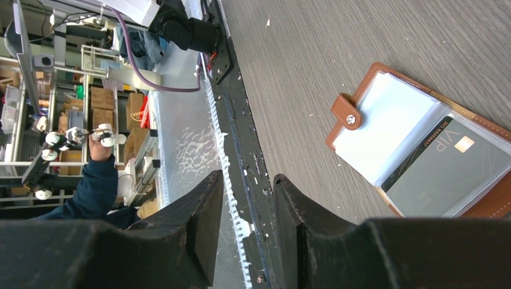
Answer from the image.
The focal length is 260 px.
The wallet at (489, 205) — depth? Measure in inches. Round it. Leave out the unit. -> 7
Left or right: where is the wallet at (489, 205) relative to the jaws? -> right
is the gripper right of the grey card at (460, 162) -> no
